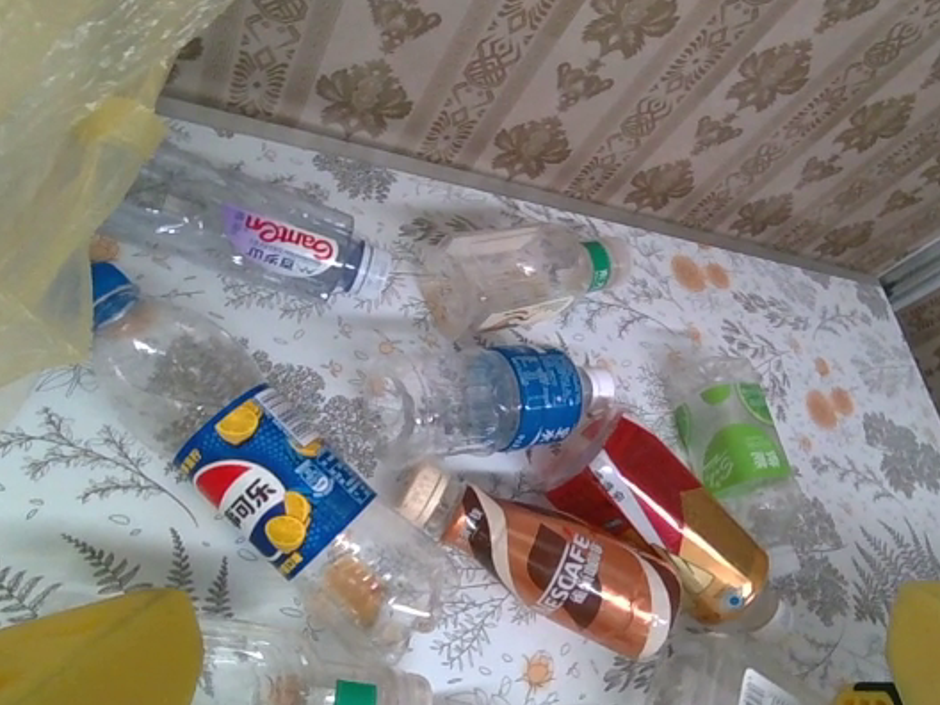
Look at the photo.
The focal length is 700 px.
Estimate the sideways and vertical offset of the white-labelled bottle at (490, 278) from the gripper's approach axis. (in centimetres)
In the end effector's frame, pointing the fingers straight at the white-labelled bottle at (490, 278) calls for a shift of 2.7 centimetres to the left and 6.7 centimetres down.

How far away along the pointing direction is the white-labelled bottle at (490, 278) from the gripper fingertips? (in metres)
Approx. 0.337 metres.

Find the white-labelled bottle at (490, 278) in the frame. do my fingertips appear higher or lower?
The fingertips are lower in the frame.

